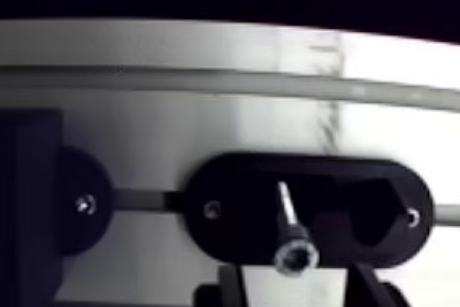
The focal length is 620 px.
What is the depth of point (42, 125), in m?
0.21
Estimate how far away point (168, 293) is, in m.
0.26
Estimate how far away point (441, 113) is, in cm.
24.3
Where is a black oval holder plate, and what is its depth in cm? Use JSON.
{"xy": [362, 197], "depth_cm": 24.6}
